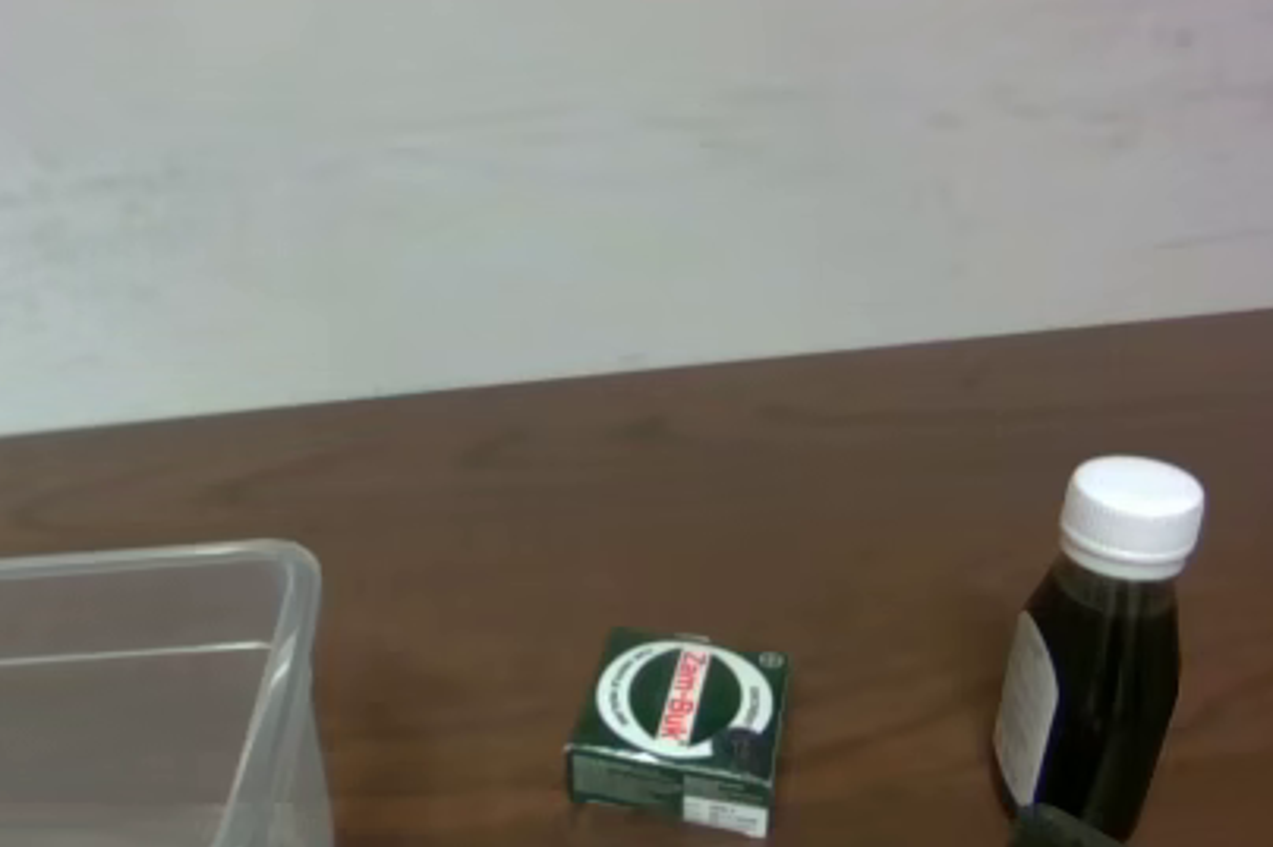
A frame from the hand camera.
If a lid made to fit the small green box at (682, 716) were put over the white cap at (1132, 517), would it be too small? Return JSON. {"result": "no"}
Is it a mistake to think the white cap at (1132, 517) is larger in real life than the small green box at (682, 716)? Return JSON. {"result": "yes"}
